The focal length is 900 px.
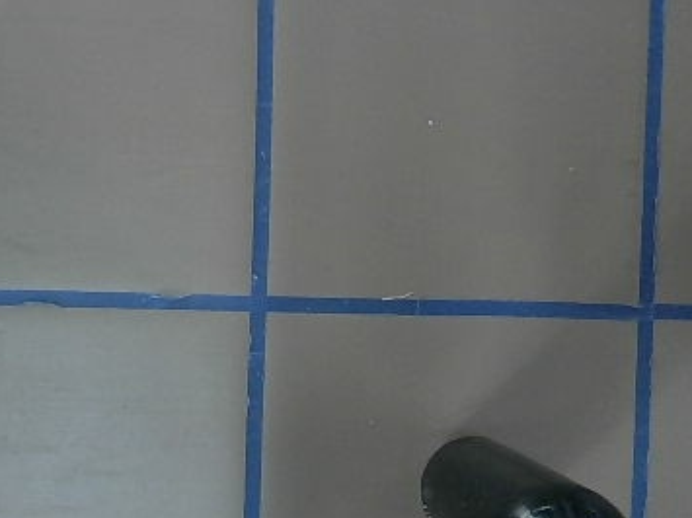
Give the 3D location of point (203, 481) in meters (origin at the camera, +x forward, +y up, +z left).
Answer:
(0.543, -0.137, 0.087)

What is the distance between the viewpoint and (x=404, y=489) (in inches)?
22.01

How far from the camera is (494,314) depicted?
0.569 metres

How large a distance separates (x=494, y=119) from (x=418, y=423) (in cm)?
19.3

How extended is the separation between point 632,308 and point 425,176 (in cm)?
15.3

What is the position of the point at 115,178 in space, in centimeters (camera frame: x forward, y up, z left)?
(53.9, 4.9, 14.0)

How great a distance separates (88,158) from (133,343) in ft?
0.381

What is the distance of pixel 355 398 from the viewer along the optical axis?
55.6 centimetres

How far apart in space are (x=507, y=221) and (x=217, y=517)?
0.838 ft

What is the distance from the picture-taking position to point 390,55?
0.564 m

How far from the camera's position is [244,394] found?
54.7cm

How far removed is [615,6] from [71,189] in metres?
0.353

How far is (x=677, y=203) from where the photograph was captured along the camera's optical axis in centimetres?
58.6

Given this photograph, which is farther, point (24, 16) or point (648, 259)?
point (648, 259)

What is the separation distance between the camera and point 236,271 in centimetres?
54.8

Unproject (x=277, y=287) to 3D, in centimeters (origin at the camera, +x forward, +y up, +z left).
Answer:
(55.2, -1.7, 4.2)

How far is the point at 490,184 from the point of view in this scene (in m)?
0.571

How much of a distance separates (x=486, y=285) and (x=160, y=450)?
225 mm

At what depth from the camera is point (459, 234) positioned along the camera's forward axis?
567 millimetres

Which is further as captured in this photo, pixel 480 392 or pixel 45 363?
pixel 480 392
